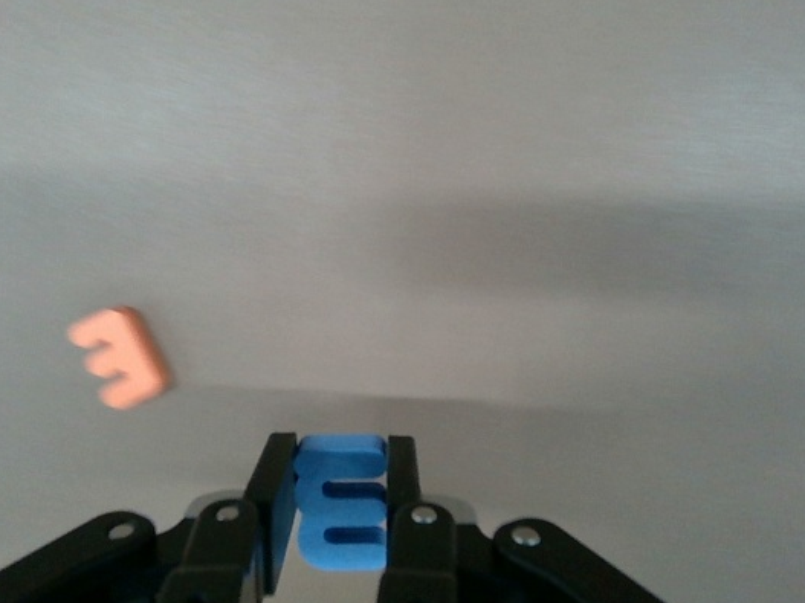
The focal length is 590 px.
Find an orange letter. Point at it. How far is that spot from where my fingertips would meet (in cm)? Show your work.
Where the fingertips would meet: pixel (340, 486), depth ~ 16.4 cm
Orange letter: pixel (121, 357), depth ~ 19.8 cm
Ahead = object depth - fingertip depth = 19.8 - 16.4 = 3.4 cm
Right of the fingertips ~ -7.6 cm
Down from the fingertips ~ -3.0 cm
Straight-line distance = sqrt(ahead**2 + right**2 + down**2) = sqrt(3.4**2 + (-7.6)**2 + (-3.0)**2) = 8.8 cm
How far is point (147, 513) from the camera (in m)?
0.21
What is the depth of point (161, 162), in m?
0.20
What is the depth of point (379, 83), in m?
0.19
